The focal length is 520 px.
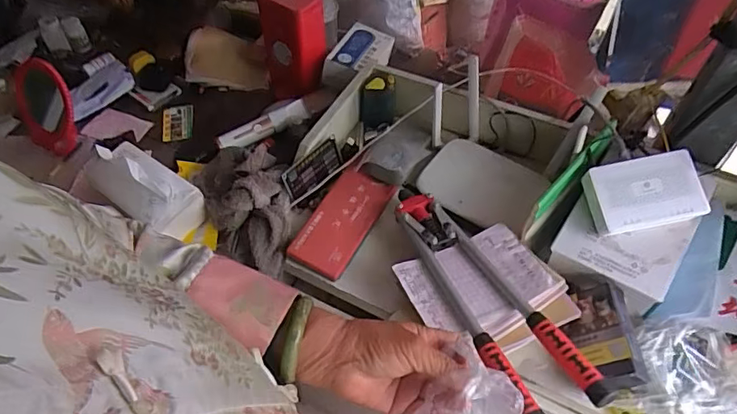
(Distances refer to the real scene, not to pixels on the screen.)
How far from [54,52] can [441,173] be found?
2.771 feet

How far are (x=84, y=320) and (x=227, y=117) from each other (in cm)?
70.1

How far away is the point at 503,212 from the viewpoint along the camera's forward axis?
0.801m

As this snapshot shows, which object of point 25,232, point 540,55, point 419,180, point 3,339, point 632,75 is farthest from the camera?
point 540,55

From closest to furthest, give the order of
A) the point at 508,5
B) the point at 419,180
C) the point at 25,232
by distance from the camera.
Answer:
the point at 25,232
the point at 419,180
the point at 508,5

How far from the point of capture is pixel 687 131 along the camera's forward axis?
75.5 cm

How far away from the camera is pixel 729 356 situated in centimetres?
65.8

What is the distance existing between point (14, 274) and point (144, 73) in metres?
0.849

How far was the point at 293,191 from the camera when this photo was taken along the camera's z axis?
0.789 m

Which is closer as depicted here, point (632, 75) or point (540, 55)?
point (632, 75)

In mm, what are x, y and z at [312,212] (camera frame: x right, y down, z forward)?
(-88, 9, 809)

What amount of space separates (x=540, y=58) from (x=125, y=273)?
4.161 ft

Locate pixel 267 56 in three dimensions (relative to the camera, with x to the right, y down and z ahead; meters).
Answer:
(-0.194, -0.288, 0.993)

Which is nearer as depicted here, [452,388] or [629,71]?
[452,388]

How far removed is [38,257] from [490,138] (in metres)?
0.740

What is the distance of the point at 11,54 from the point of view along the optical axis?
1025 millimetres

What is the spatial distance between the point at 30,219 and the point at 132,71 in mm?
816

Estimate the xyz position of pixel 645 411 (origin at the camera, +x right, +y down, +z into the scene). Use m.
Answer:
(0.313, 0.232, 0.596)

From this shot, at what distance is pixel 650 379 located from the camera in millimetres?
628

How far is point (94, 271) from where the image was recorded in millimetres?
290

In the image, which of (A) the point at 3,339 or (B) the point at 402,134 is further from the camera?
(B) the point at 402,134

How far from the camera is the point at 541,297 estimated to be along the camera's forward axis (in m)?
0.656

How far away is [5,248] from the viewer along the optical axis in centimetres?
24.4
